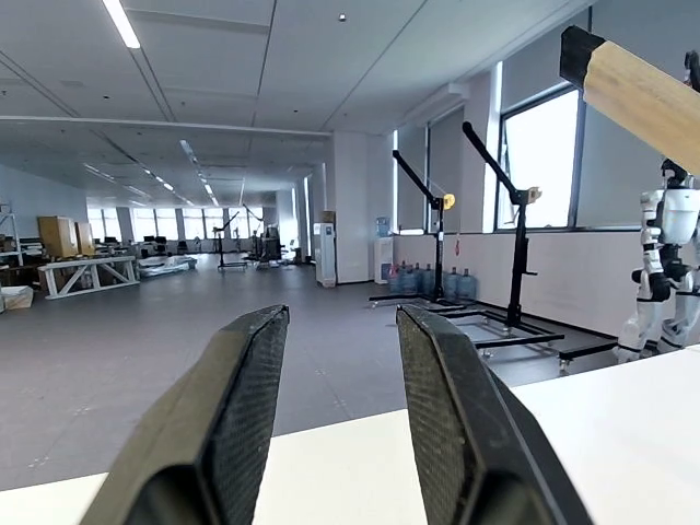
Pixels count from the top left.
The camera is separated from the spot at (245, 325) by 78 mm.
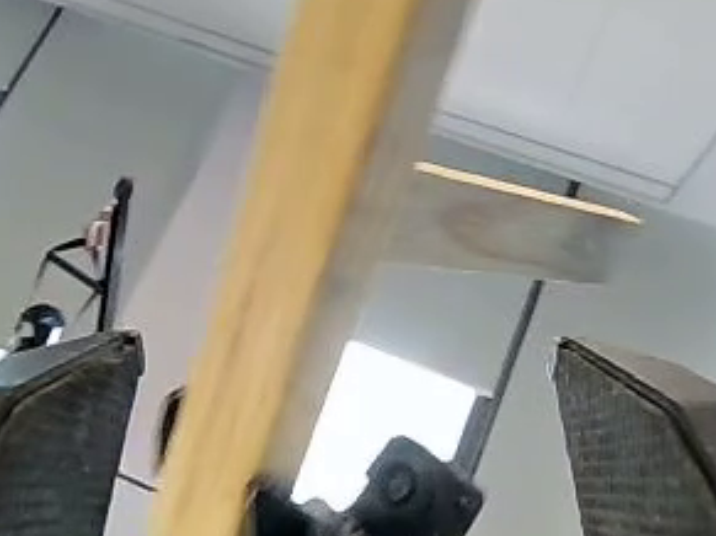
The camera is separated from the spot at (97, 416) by 90 mm.
